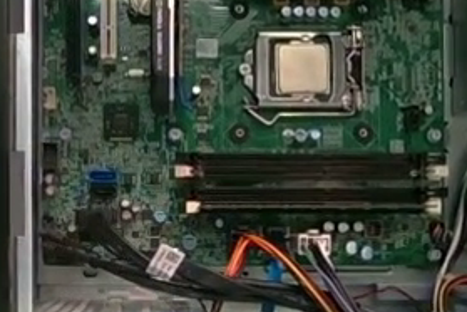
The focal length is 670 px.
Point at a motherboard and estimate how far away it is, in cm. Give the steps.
Pixel: (243, 22)
Edge pixels: (42, 57), (444, 57)
Span in pixels = 444 − 42 = 402 px
Physical span ≈ 24.3 cm
Depth = focal length × physical span ÷ span in pixels = 670 × 24.3 ÷ 402 = 40.5 cm
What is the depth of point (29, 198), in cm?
25.0
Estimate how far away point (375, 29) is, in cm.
40.0
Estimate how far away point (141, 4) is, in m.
0.39
